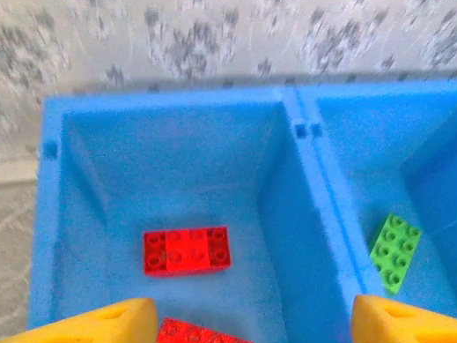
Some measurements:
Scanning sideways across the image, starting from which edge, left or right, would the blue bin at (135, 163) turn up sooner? Left.
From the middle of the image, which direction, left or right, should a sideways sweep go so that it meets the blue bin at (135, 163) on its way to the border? Left.
